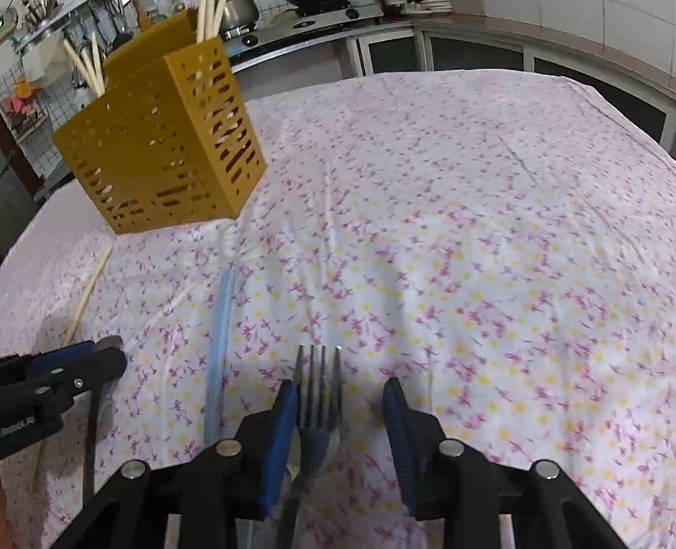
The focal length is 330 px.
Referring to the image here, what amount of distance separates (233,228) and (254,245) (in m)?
0.03

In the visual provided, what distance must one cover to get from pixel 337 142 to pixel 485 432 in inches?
10.10

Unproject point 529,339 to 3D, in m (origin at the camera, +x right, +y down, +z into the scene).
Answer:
(0.085, 0.027, 0.125)

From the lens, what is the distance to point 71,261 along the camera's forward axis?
10.66 inches

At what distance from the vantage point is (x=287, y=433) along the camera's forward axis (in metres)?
0.09

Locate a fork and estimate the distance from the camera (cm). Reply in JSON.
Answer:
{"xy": [318, 393], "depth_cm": 11.7}

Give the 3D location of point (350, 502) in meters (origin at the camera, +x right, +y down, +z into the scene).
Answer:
(0.005, 0.083, 0.098)

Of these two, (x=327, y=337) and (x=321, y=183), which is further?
(x=321, y=183)

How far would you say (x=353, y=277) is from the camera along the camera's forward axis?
16.9 centimetres

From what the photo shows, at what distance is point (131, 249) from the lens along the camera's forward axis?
0.24 metres

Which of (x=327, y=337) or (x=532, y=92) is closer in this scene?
(x=327, y=337)

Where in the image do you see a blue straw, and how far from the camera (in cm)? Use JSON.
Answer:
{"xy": [219, 346], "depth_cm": 15.9}

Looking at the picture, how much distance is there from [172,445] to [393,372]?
11.1 cm

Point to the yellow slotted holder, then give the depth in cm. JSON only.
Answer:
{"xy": [162, 149], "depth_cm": 19.6}

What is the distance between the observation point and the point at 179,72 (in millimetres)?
159

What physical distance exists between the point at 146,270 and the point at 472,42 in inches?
50.35

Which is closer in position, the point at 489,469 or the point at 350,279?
the point at 489,469

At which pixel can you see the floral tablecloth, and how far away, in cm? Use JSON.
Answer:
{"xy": [522, 250], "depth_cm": 15.6}

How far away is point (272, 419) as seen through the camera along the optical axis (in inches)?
3.56

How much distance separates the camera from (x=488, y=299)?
143 millimetres

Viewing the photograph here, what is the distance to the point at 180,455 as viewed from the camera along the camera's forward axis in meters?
0.12
